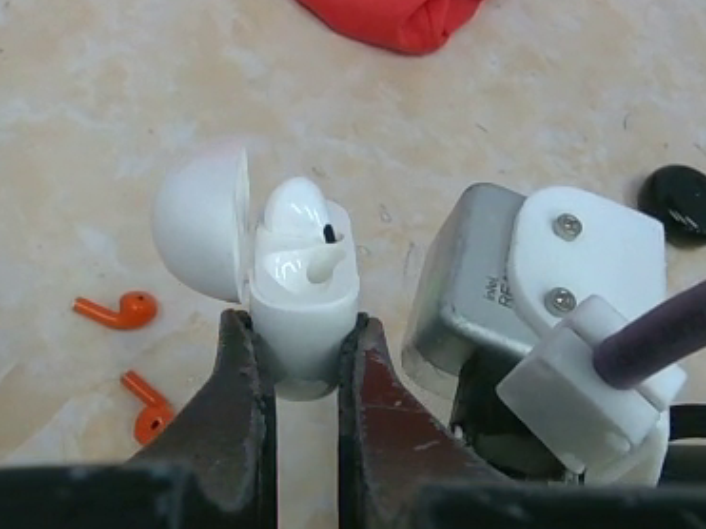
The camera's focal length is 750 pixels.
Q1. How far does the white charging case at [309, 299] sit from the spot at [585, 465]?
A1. distance from the spot at [585, 465] to the white charging case at [309, 299] is roughly 5.6 centimetres

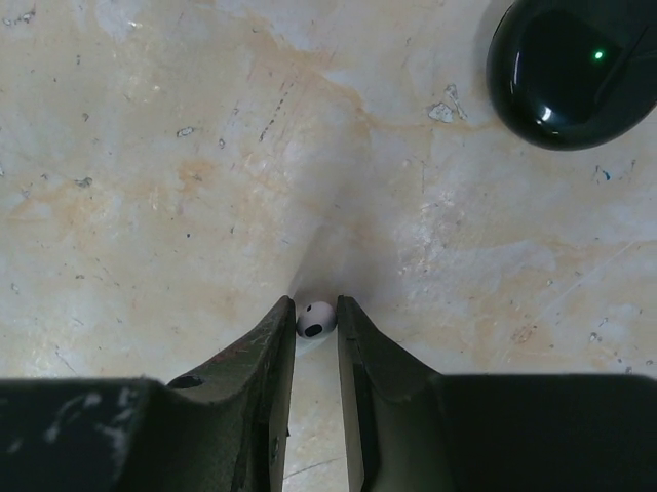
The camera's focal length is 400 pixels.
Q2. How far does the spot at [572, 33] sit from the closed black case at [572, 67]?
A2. distance from the closed black case at [572, 67] to the spot at [572, 33] is roughly 0.8 centimetres

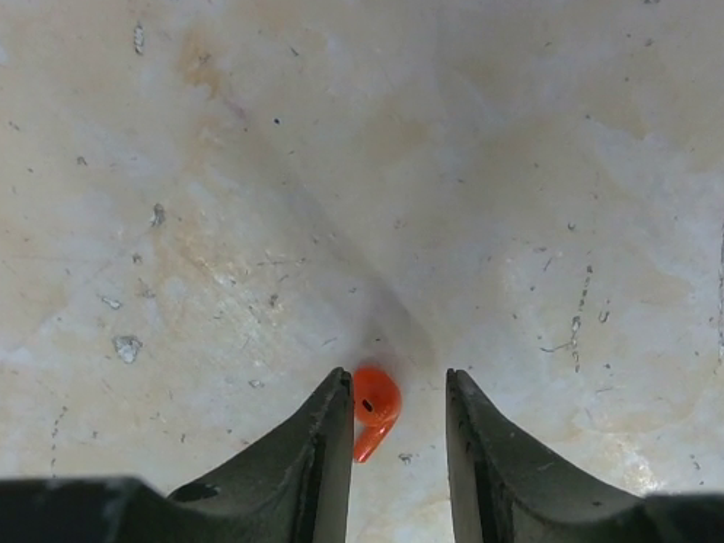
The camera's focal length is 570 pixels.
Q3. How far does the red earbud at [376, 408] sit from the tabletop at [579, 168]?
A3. distance from the tabletop at [579, 168] to the red earbud at [376, 408] is roughly 8.5 centimetres

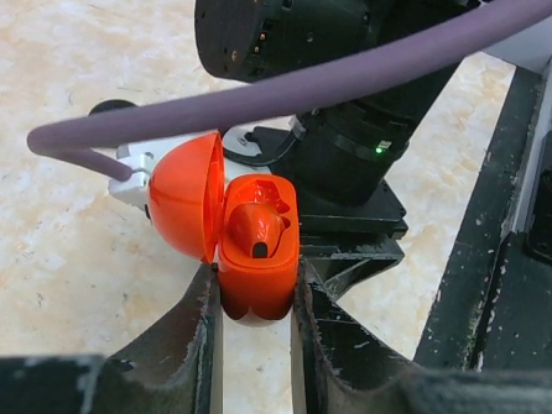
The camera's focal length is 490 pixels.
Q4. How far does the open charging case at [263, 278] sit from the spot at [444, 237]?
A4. distance from the spot at [444, 237] to the open charging case at [263, 278] is roughly 33.5 centimetres

